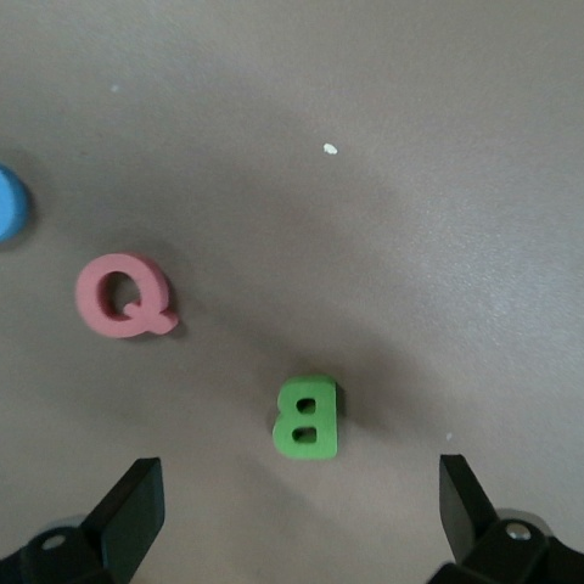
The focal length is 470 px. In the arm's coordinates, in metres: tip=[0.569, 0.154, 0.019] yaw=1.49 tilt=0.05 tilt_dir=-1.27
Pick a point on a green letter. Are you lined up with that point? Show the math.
Green letter: pixel (307, 425)
Spot straight below the gripper: (305, 444)
Offset right in the picture ≈ 0.000 m
Offset up in the picture ≈ 0.008 m
Picture right, in the arm's axes = (cos(yaw), sin(yaw)) = (cos(1.49), sin(1.49)) = (0.081, 0.997)
Picture up, in the arm's axes = (-sin(yaw), cos(yaw)) = (-0.997, 0.081)
Move = offset right * picture right + offset up * picture up = 0.000 * (0.081, 0.997) + 0.008 * (-0.997, 0.081) = (-0.008, 0.001) m
New position = tip + move = (0.569, 0.154) + (-0.008, 0.001) = (0.561, 0.155) m
Length of the move = sqrt((-0.008)^2 + 0.001^2) = 0.008 m
Lined up (within 0.02 m)? 0.008 < 0.02, so yes
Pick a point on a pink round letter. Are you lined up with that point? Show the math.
Pink round letter: pixel (147, 315)
Spot straight below the gripper: (305, 444)
Offset right in the picture ≈ -0.058 m
Offset up in the picture ≈ 0.050 m
Picture right, in the arm's axes = (cos(yaw), sin(yaw)) = (cos(1.49), sin(1.49)) = (0.081, 0.997)
Picture up, in the arm's axes = (-sin(yaw), cos(yaw)) = (-0.997, 0.081)
Move = offset right * picture right + offset up * picture up = -0.058 * (0.081, 0.997) + 0.050 * (-0.997, 0.081) = (-0.055, -0.054) m
New position = tip + move = (0.569, 0.154) + (-0.055, -0.054) = (0.514, 0.100) m
Length of the move = sqrt((-0.055)^2 + (-0.054)^2) = 0.077 m
Lined up (within 0.02 m)? 0.077 >= 0.02, so no
